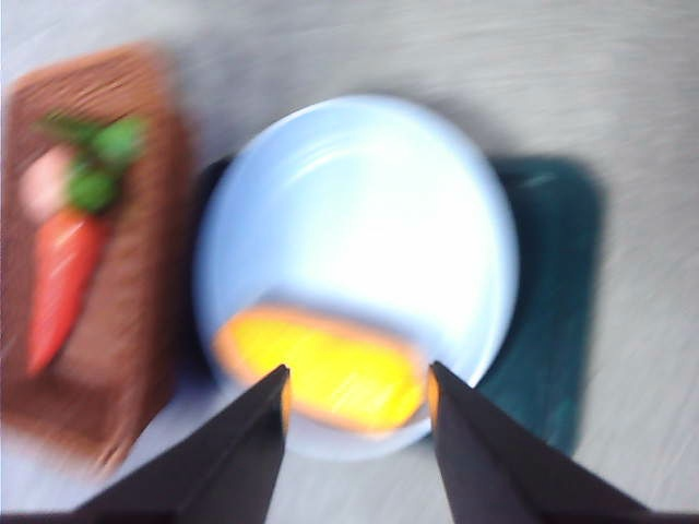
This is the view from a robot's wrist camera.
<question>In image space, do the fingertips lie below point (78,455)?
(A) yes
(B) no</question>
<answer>B</answer>
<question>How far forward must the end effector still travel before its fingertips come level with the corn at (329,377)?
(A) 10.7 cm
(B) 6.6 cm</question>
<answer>A</answer>
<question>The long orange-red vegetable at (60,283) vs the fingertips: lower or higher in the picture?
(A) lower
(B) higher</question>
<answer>B</answer>
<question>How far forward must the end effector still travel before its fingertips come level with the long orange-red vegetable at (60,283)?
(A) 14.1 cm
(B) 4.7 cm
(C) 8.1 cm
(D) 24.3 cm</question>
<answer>D</answer>
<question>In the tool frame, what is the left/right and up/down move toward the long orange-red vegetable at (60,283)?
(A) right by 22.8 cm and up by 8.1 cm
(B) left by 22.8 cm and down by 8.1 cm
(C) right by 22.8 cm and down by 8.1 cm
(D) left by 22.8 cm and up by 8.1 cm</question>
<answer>B</answer>
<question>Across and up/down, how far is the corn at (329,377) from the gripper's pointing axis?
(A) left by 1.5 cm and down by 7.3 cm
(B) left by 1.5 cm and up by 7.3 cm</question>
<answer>A</answer>
